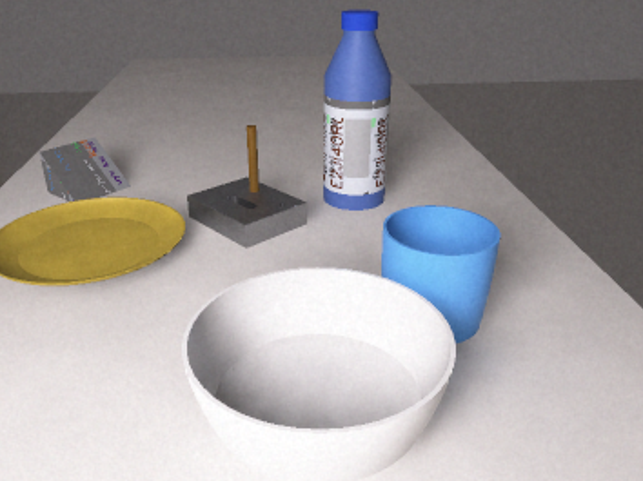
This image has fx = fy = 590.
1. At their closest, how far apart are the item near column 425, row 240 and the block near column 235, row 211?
125 millimeters
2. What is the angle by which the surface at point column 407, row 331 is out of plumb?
16 degrees
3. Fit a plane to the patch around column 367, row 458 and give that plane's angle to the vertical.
16 degrees
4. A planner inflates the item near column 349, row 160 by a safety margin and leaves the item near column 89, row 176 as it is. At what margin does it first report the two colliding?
193 millimeters
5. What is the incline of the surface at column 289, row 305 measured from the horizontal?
74 degrees
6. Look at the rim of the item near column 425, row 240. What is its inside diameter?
65 millimeters
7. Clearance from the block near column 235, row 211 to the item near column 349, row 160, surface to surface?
42 millimeters
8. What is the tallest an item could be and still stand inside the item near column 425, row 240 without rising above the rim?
60 millimeters
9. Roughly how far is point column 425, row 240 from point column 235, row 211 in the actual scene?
166 millimeters
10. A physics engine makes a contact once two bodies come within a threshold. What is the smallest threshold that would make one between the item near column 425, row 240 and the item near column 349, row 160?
137 millimeters
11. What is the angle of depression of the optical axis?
27 degrees
